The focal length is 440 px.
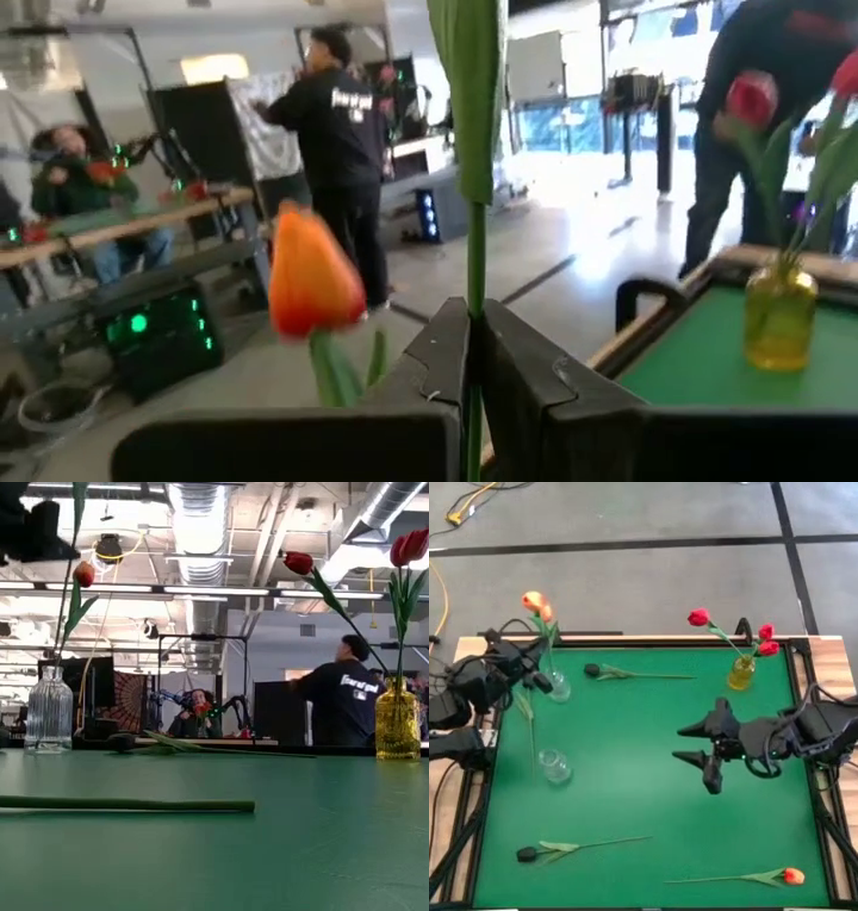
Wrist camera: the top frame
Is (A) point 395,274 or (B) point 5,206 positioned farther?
(A) point 395,274

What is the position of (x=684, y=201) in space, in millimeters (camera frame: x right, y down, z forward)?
(2204, -385, 3789)

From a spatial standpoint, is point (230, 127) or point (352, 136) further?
point (230, 127)

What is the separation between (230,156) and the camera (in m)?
4.633

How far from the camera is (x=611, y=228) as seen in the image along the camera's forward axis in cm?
342.1

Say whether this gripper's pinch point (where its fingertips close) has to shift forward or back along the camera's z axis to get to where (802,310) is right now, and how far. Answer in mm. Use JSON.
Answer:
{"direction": "forward", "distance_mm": 366}

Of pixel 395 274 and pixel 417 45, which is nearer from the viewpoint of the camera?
pixel 395 274

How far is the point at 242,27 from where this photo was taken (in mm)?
4266

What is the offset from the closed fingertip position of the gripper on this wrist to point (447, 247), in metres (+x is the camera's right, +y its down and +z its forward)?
(0.103, -0.004, 3.498)

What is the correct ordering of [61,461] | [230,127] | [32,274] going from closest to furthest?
[61,461] → [32,274] → [230,127]

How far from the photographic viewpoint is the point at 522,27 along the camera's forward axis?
492.2 cm

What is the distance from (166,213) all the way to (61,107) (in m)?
2.016

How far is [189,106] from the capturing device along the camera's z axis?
4.314 metres

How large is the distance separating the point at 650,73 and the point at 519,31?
1787mm

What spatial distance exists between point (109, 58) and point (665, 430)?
4.657 metres

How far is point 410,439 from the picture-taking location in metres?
0.035

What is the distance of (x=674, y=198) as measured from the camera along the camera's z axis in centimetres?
389.1

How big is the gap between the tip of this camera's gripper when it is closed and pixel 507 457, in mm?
38

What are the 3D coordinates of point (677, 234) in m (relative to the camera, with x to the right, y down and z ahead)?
(1.762, -0.074, 3.114)

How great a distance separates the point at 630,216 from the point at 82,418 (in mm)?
3845

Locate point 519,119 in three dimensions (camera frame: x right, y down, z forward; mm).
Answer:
(1050, -1533, 5294)

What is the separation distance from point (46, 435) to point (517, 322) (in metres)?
2.841

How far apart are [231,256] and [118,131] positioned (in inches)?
80.43

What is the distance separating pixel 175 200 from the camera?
2588 mm

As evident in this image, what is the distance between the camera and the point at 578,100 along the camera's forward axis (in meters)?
4.777

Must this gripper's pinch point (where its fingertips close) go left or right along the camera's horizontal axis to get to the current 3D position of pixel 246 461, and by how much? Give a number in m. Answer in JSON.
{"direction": "left", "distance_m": 0.026}

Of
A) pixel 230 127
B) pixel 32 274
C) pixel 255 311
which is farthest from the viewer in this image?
pixel 230 127
